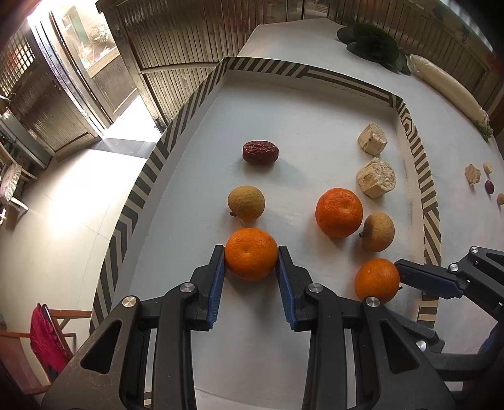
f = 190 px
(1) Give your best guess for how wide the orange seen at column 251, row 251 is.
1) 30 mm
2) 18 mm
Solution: 1
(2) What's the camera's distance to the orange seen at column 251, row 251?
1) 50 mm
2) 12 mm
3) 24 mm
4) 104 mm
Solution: 4
